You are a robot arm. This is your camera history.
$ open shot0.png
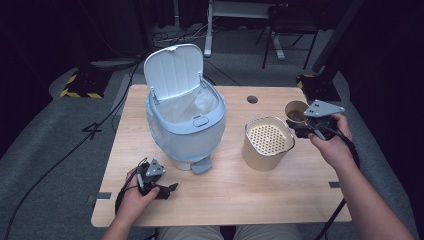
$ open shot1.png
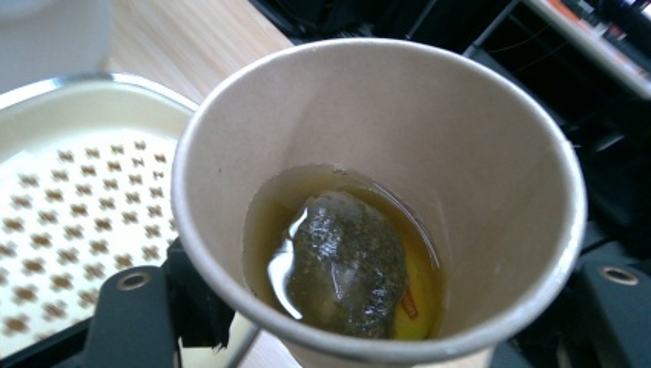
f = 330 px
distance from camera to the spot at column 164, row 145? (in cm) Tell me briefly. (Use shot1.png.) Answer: Roughly 18.5 centimetres.
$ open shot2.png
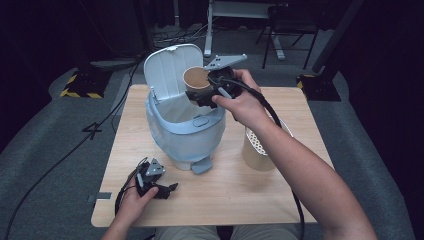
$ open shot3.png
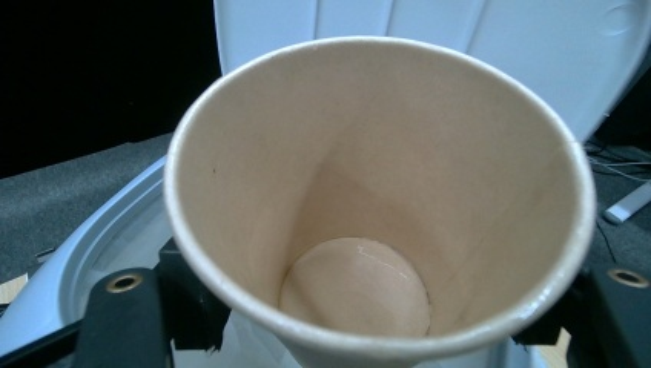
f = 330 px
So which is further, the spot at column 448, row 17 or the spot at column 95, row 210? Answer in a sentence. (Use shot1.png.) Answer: The spot at column 448, row 17 is more distant.
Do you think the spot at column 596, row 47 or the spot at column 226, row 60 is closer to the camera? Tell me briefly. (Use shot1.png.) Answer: Looks like the spot at column 226, row 60.
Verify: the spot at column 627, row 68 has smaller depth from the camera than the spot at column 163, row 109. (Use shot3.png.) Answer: Yes
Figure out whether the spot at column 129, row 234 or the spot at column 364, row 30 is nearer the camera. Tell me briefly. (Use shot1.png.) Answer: Should be the spot at column 129, row 234.
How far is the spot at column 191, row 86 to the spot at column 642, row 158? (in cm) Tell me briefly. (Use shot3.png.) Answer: About 219.1 centimetres, straight-line.
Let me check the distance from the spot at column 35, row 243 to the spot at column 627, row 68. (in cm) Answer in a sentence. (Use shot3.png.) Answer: My estimate is 136.5 centimetres.
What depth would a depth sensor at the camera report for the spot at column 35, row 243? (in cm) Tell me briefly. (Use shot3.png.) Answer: Close to 102.2 centimetres.
